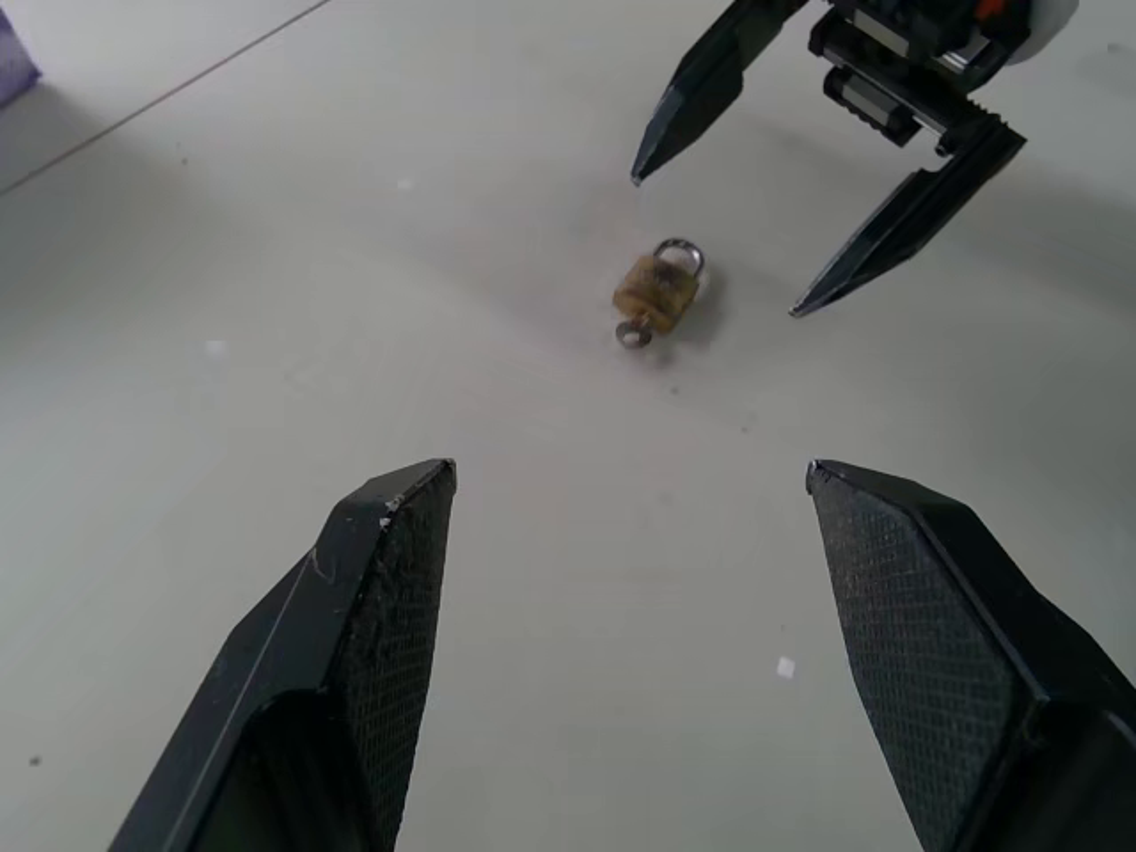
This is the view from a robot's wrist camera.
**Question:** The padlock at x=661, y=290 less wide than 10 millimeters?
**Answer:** Nope.

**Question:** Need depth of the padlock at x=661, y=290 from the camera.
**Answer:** 0.237 meters.

